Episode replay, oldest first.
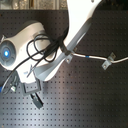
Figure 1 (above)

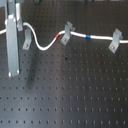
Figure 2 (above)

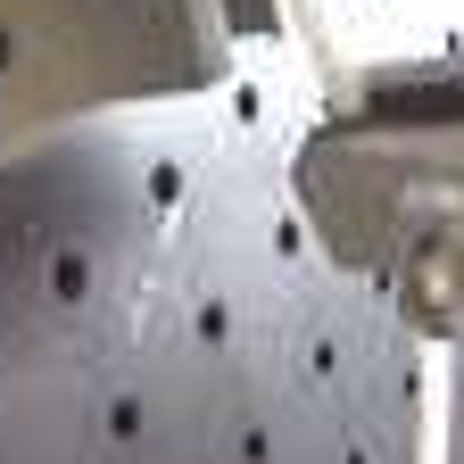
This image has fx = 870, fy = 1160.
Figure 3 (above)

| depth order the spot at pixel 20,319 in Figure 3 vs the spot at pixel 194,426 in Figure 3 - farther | The spot at pixel 194,426 in Figure 3 |
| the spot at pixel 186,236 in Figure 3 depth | 0.178 m |
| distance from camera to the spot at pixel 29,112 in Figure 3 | 0.149 m |
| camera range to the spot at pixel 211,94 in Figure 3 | 0.180 m |
